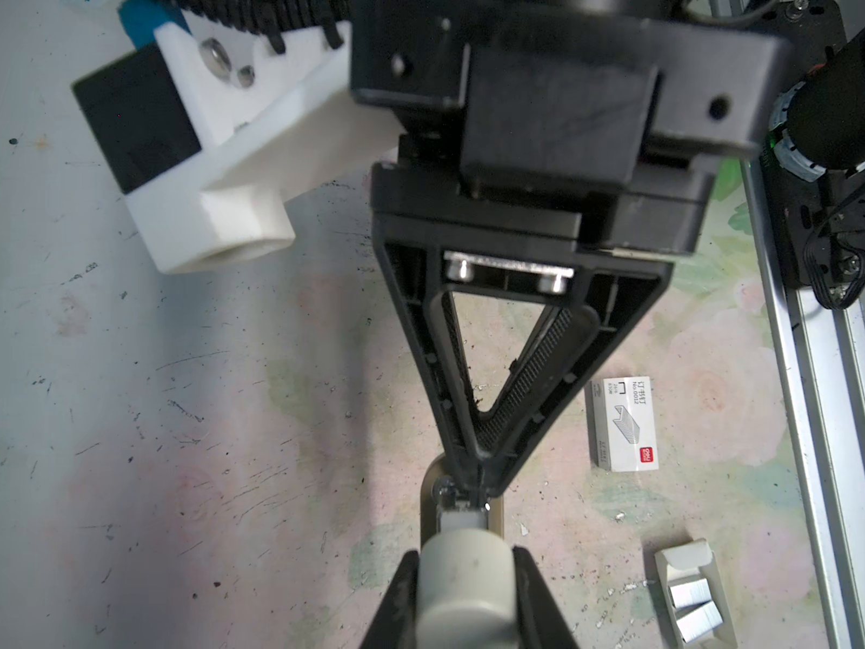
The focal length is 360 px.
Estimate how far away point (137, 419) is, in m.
0.249
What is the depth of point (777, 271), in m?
0.256
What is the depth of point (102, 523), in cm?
24.2
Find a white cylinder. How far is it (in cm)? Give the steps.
Position in the image: (468, 577)
Opposite edges: (417, 588), (516, 588)
Span in the image = 516 - 417 = 99 px
Physical span ≈ 2.1 cm
Depth = focal length × physical span / span in the image = 360 × 2.1 / 99 = 7.6 cm
